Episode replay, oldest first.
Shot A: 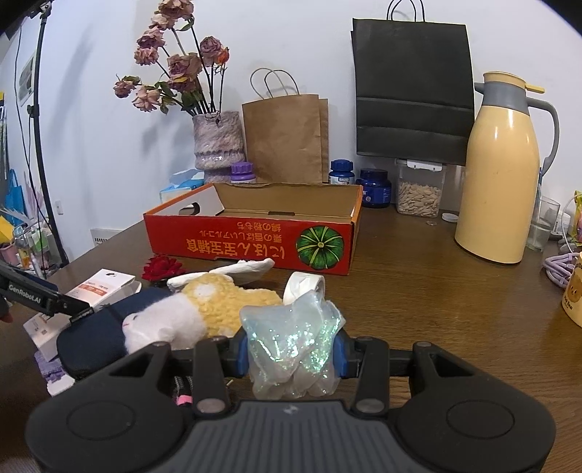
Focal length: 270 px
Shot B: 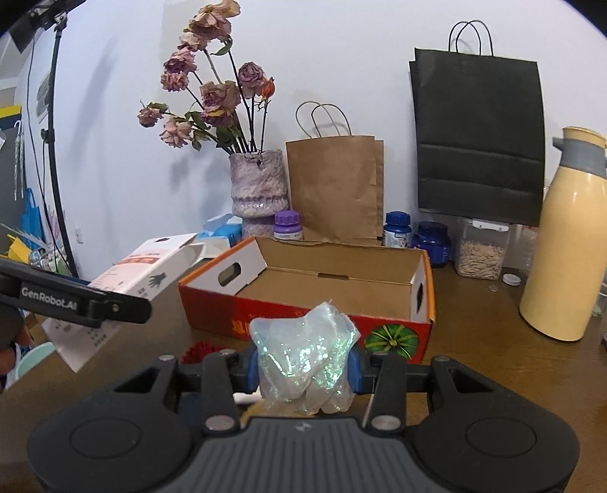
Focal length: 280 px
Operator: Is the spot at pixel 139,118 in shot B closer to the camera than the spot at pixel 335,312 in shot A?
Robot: no
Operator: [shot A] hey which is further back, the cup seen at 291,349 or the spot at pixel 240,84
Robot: the spot at pixel 240,84
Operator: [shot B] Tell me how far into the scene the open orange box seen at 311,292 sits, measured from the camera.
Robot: 47.0 cm
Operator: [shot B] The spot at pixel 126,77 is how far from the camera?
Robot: 69.5 cm
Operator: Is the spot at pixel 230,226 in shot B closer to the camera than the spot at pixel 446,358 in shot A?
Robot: no
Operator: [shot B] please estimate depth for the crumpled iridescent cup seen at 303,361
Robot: 11.6 cm
